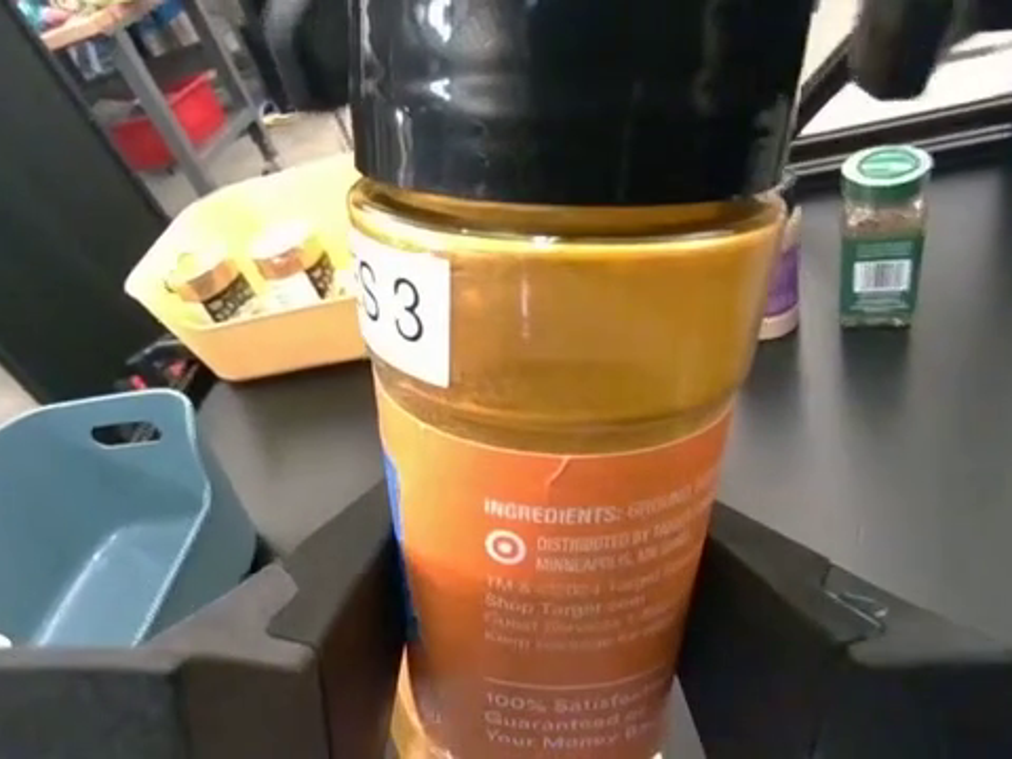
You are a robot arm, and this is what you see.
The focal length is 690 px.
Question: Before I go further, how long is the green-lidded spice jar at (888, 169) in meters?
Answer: 0.111 metres.

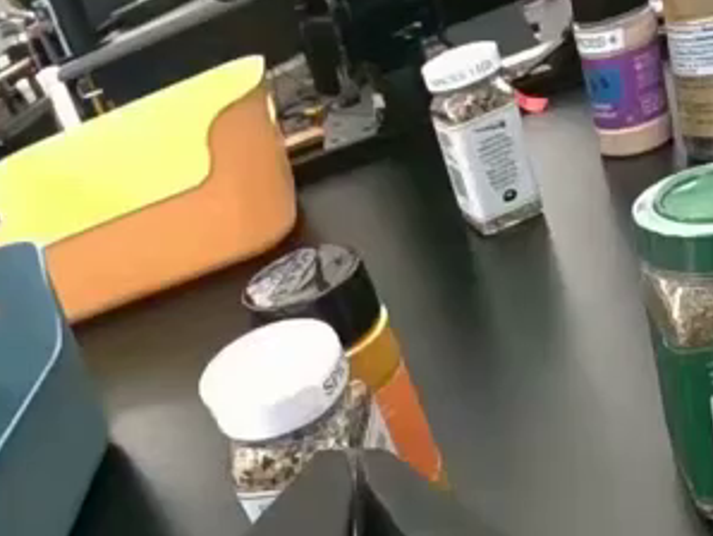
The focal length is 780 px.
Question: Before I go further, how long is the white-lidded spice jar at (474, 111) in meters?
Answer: 0.113 metres.

